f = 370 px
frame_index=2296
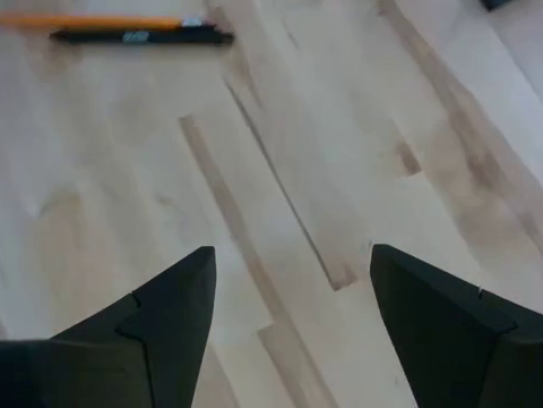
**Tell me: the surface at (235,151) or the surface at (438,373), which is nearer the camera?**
surface at (438,373)

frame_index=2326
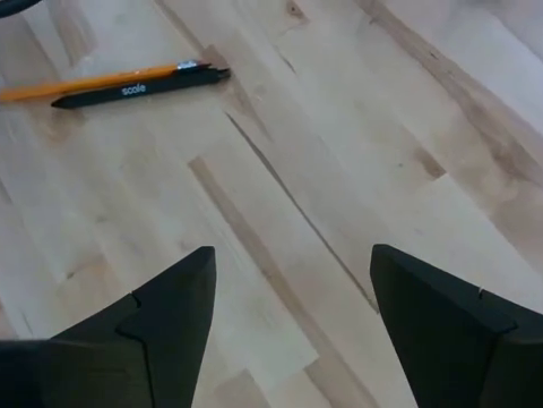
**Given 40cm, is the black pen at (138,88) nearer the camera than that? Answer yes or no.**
yes

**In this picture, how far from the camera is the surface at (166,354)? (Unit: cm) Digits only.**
6.6

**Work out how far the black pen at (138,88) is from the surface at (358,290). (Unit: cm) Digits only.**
20.8

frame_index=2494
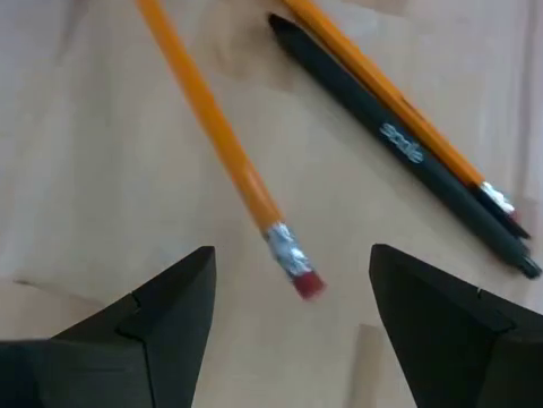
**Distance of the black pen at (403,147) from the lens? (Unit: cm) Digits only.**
14.1

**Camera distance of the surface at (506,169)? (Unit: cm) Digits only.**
15.2

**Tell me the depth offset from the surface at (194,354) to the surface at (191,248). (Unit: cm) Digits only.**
4.8

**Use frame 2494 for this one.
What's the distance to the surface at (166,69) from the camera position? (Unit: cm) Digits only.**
13.9

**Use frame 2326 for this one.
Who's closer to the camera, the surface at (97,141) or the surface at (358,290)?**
surface at (358,290)

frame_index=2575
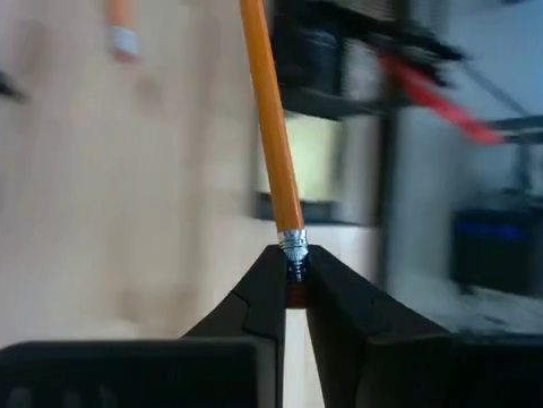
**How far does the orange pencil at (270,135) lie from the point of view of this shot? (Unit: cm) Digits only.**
10.7

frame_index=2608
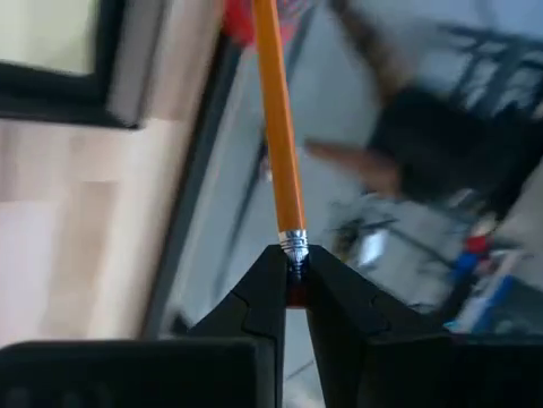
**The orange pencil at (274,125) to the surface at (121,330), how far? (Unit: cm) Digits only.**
33.0

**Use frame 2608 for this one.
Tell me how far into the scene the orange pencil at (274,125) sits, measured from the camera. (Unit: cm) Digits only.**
10.4

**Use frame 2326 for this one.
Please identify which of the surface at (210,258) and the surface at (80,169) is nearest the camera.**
surface at (210,258)

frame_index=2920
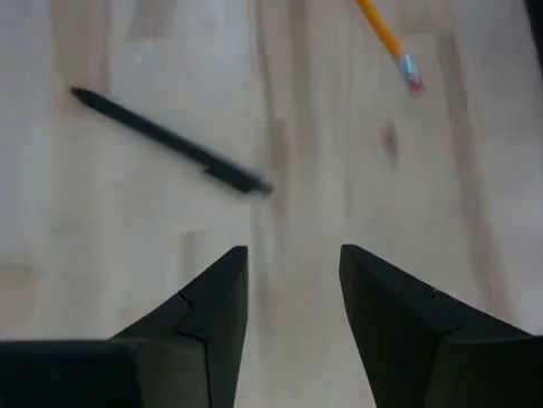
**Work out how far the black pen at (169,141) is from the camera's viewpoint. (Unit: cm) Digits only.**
22.5

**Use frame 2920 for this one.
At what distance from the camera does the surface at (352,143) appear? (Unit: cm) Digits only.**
22.0

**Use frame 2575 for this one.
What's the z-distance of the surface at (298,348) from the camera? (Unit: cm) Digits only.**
34.7

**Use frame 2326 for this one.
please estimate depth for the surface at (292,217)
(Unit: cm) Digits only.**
24.0

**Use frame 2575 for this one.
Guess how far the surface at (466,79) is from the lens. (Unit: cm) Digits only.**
259.0

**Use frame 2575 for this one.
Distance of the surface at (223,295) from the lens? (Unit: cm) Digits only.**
29.0

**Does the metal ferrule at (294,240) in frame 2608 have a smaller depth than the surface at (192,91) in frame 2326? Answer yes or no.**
yes

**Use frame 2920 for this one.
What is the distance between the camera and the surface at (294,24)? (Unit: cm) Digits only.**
23.7

